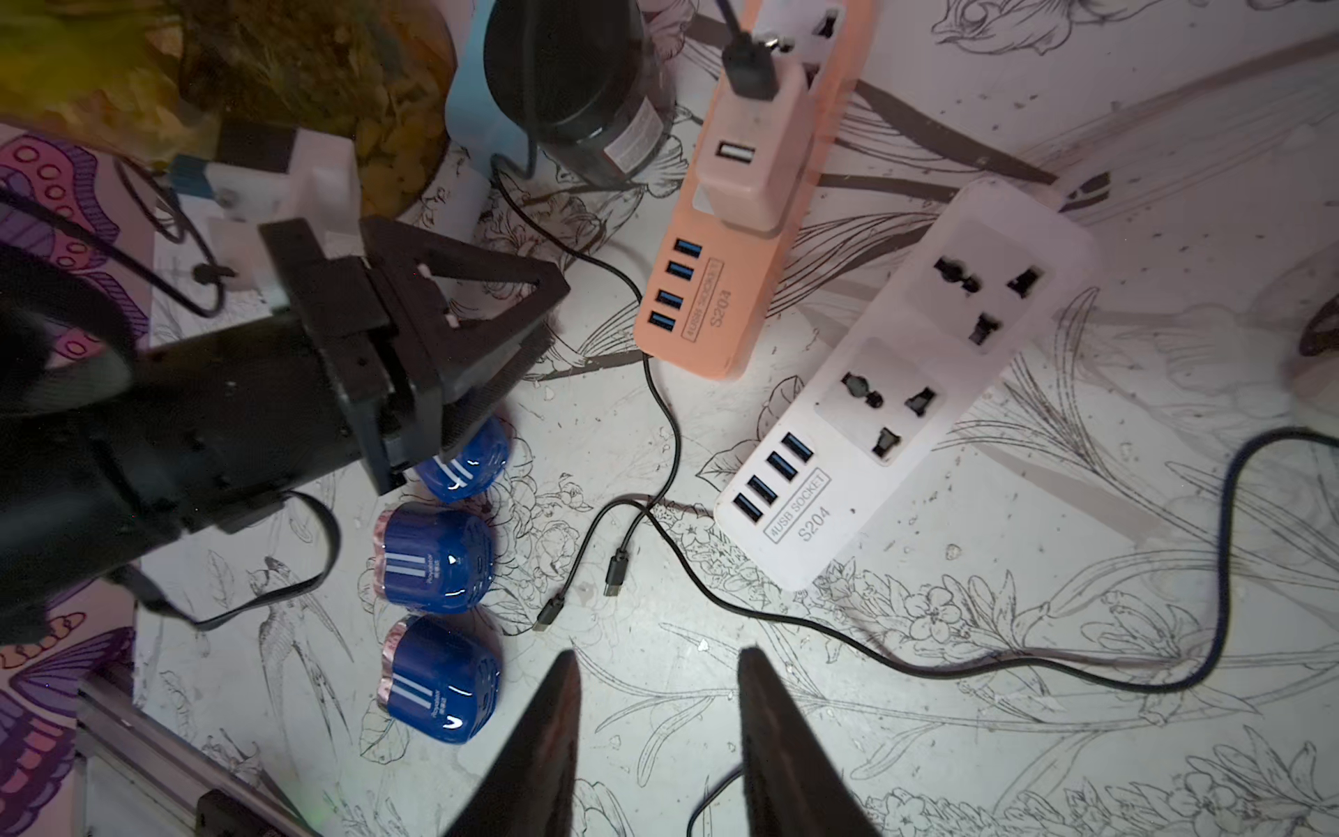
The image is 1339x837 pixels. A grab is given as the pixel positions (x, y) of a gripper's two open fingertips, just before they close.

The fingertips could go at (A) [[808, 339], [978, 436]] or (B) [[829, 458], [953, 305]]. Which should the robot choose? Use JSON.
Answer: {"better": "A", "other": "too_narrow"}

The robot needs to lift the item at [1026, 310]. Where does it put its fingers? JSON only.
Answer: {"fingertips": [[808, 345], [950, 458]]}

